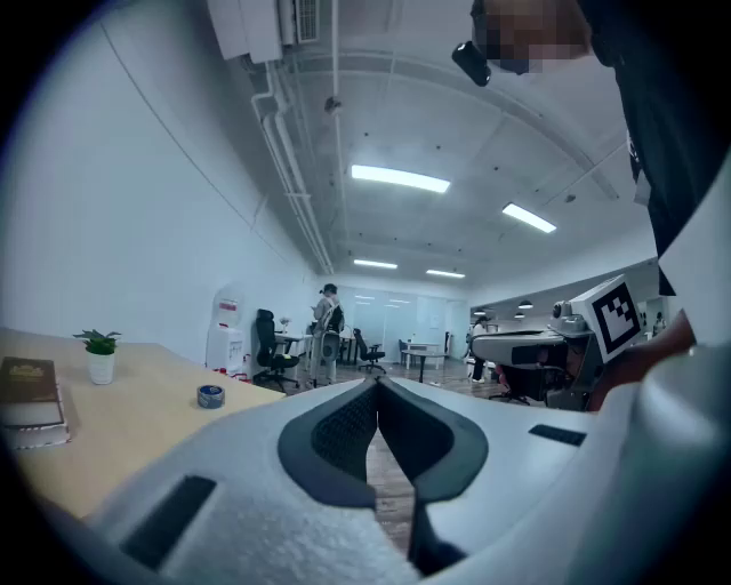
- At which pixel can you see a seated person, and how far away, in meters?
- There isn't a seated person in this view.
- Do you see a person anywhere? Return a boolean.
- True
